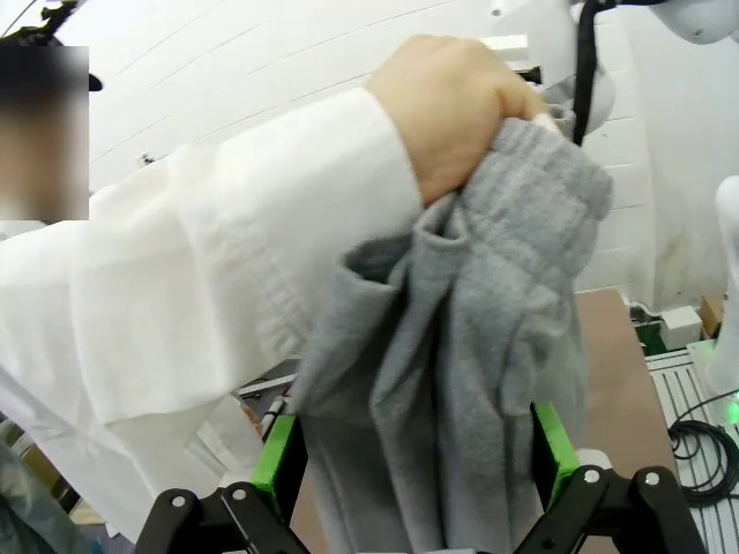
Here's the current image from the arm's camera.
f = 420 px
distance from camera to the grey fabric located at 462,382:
99mm.
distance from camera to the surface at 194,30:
1573mm.
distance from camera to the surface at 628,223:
1522mm.
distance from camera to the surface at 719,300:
1258mm.
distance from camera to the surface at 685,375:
656mm.
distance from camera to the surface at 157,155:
1966mm.
